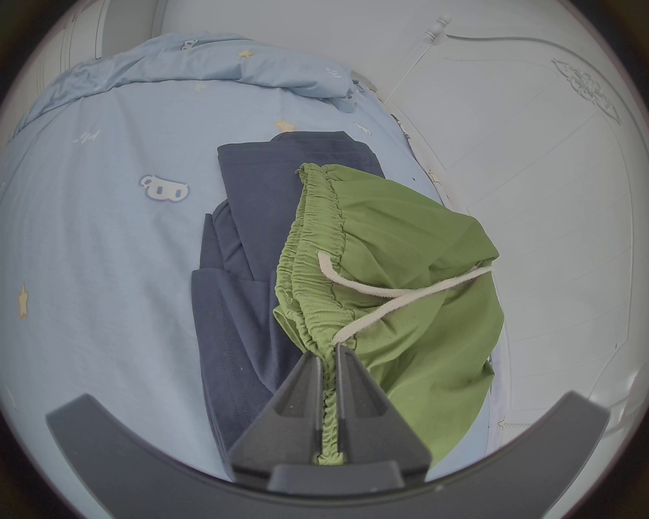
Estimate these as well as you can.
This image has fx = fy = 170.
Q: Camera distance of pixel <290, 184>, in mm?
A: 178 mm
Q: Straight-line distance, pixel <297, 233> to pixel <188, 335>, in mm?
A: 113 mm
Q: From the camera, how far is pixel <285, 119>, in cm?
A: 24.5 cm
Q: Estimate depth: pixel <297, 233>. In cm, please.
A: 13.1 cm
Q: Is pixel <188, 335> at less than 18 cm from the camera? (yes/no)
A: Yes
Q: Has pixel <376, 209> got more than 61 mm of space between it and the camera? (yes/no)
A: Yes
